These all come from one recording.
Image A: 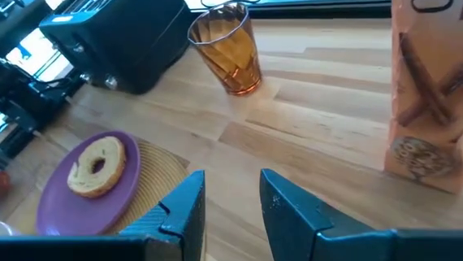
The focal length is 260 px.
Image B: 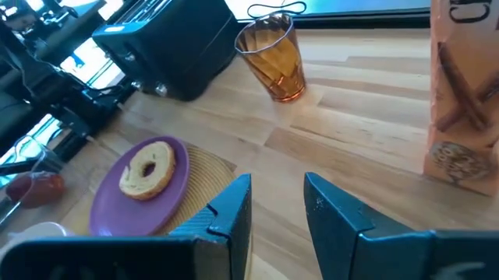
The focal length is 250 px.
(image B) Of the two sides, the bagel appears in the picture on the left.
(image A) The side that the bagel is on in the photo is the left.
